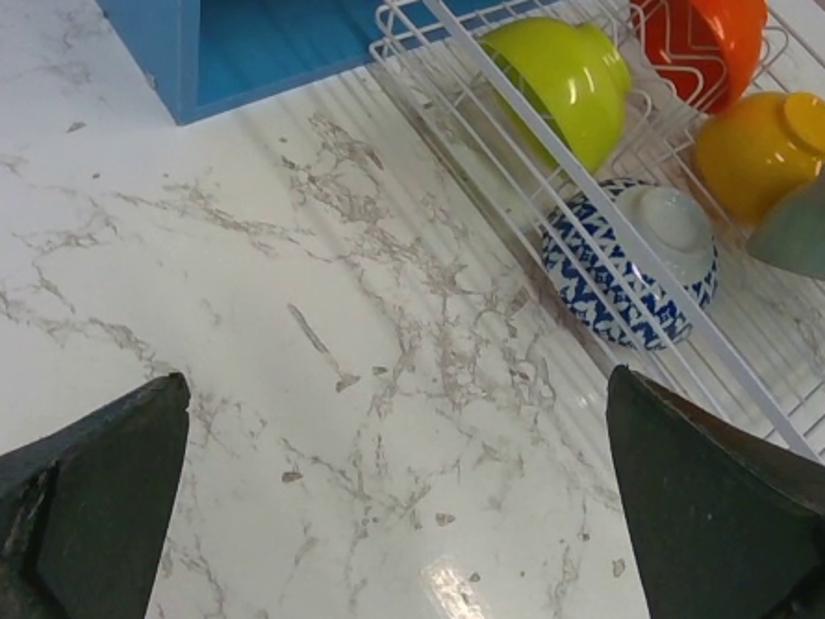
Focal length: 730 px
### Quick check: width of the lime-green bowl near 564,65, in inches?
Approximately 3.5 in.

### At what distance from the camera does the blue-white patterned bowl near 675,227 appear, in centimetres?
Roughly 42.4 cm.

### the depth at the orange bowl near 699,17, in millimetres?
Around 466 mm.

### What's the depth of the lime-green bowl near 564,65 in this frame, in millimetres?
Close to 410 mm.

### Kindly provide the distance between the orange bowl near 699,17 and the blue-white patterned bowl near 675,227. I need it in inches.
Estimated: 5.9 in.

